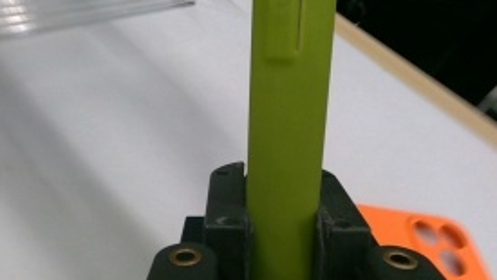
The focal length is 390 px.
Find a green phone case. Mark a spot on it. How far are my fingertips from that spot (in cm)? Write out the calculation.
Where the fingertips would meet: at (262, 189), depth ~ 11.2 cm
Green phone case: at (288, 147), depth ~ 7.5 cm
Ahead = object depth - fingertip depth = 7.5 - 11.2 = -3.7 cm
Right of the fingertips ~ 0.2 cm
Down from the fingertips ~ -1.0 cm
Distance = sqrt(ahead**2 + right**2 + down**2) = sqrt((-3.7)**2 + 0.2**2 + (-1.0)**2) = 3.8 cm
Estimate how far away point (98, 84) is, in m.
0.25
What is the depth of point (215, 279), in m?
0.06
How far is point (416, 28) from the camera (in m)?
1.36
